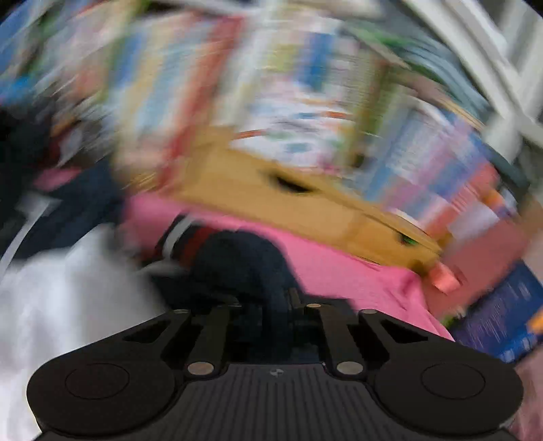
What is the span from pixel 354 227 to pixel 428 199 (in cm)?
17.4

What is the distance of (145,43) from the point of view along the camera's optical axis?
0.195 metres

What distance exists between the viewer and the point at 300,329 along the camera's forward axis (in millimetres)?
93

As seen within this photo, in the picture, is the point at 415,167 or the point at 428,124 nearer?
the point at 428,124

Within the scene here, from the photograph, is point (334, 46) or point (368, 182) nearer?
point (334, 46)

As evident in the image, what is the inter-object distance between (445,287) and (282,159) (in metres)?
0.318

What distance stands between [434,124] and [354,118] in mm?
122

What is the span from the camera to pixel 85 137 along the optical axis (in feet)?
0.737

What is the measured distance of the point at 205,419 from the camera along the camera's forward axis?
3.9cm

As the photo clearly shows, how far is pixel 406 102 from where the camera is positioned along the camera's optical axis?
0.924ft

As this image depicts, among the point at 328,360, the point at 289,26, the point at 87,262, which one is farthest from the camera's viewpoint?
the point at 289,26

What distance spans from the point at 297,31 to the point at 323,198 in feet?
0.724

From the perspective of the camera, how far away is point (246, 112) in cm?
23.8

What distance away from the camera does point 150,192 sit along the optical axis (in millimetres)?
266

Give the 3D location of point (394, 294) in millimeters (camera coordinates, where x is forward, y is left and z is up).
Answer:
(344, -176, -89)

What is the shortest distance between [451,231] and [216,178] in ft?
1.389

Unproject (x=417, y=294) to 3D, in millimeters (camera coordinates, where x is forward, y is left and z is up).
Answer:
(343, -220, -92)

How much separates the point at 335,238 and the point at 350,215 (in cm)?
3.9

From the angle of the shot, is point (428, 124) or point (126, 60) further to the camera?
point (428, 124)

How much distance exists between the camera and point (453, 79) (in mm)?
292

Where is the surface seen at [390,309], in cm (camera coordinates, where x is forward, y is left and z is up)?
(31.4, -15.6, -10.2)

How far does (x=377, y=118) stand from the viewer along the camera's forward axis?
12.27 inches

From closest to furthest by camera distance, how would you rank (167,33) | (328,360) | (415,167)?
(328,360), (167,33), (415,167)
